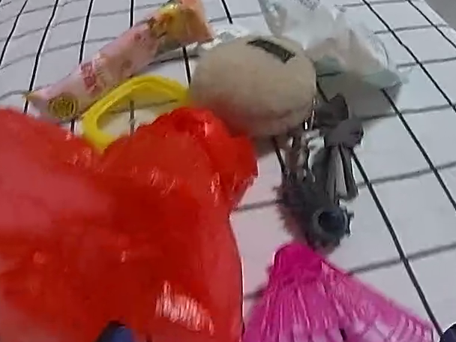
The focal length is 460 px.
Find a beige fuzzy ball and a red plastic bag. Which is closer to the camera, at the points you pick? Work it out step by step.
Beige fuzzy ball: at (256, 82), depth ≈ 21.9 cm
Red plastic bag: at (85, 237), depth ≈ 12.5 cm
Depths: 12.5 < 21.9
Answer: red plastic bag
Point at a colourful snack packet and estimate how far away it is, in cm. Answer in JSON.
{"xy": [176, 24], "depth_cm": 27.4}
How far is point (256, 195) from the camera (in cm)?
22.8
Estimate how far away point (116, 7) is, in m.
0.355
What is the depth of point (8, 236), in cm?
12.1
